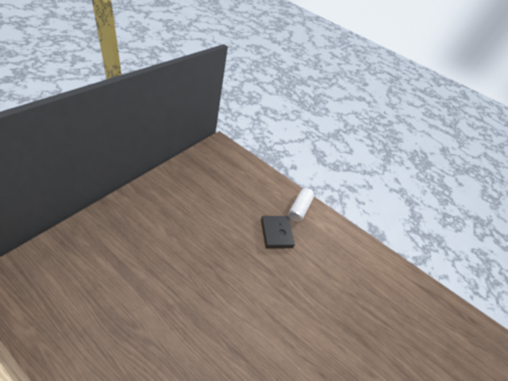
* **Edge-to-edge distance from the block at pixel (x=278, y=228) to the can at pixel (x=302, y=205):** 0.9 centimetres
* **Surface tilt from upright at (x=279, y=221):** 90 deg
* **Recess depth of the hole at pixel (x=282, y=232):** 0.6 centimetres
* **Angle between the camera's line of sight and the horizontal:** 48 deg
